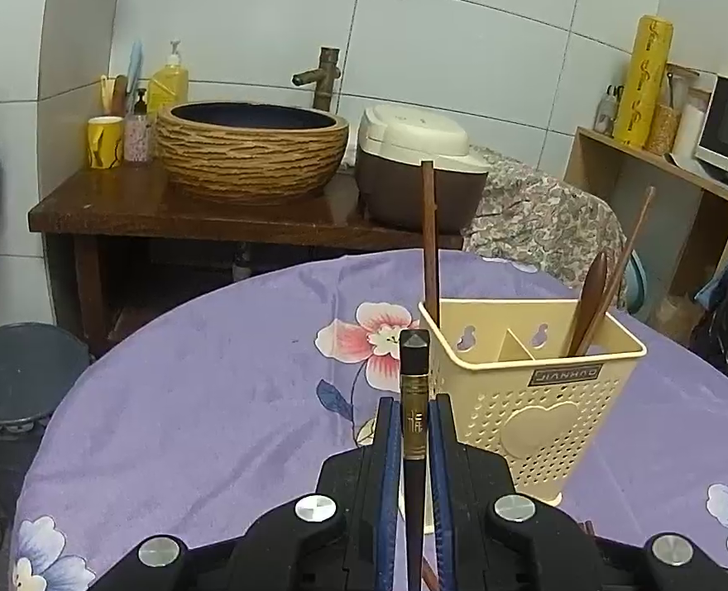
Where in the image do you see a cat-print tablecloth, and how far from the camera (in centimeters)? cat-print tablecloth not found
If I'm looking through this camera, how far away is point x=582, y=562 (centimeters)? 6.3
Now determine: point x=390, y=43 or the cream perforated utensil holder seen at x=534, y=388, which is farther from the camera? point x=390, y=43
